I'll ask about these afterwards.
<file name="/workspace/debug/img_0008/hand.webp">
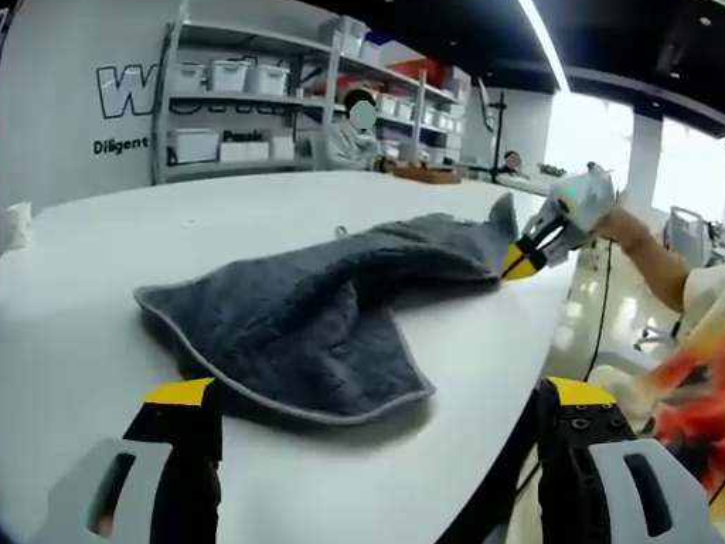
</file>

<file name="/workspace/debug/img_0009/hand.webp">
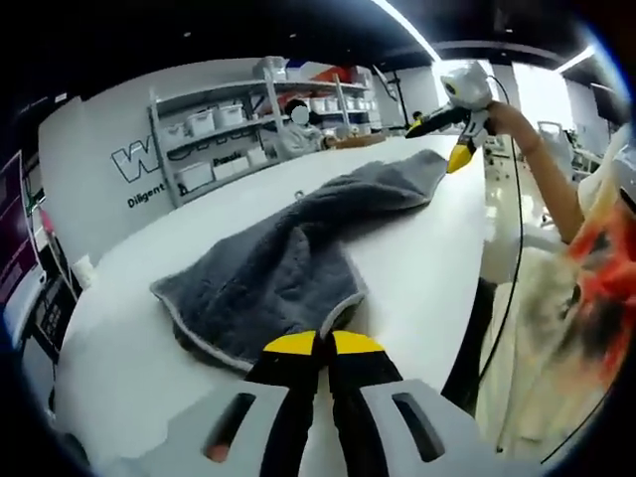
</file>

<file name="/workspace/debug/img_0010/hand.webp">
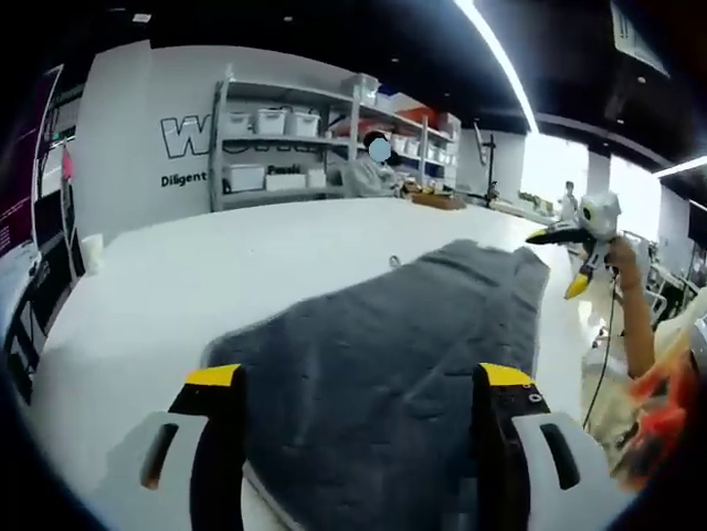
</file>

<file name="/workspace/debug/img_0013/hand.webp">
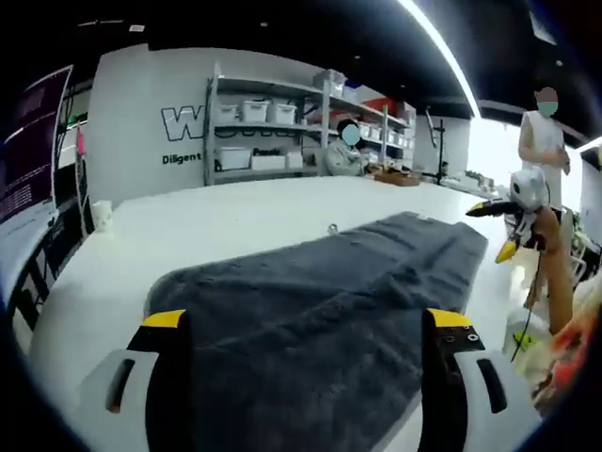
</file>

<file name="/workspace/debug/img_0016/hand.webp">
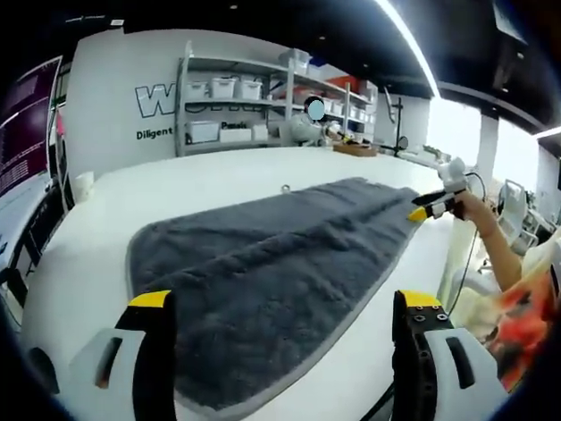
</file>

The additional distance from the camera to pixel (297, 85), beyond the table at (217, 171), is 237.7 centimeters.
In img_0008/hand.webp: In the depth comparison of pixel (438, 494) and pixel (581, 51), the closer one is pixel (438, 494).
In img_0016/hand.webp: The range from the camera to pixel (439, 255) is 24.1 centimeters.
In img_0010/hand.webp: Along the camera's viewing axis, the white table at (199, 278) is 33.3 centimeters out.
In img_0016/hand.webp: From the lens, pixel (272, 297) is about 17.9 centimeters away.
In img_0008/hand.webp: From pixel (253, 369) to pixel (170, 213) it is 55.8 centimeters.
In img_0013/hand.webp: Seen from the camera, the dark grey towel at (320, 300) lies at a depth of 22.0 centimeters.
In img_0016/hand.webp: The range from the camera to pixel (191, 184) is 50.1 centimeters.
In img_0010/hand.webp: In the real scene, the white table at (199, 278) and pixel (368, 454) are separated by 36.4 centimeters, point to point.
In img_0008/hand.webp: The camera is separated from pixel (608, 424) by 6.2 centimeters.
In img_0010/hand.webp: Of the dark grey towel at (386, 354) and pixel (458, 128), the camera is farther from pixel (458, 128).
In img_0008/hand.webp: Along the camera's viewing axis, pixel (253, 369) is 19.5 centimeters out.
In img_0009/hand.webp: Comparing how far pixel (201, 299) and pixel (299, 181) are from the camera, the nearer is pixel (201, 299).
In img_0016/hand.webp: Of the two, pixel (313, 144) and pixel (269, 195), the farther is pixel (313, 144).
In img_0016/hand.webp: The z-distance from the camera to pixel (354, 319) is 15.6 centimeters.
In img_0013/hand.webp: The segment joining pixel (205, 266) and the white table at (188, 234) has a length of 16.3 centimeters.
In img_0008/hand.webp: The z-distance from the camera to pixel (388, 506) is 12.5 centimeters.
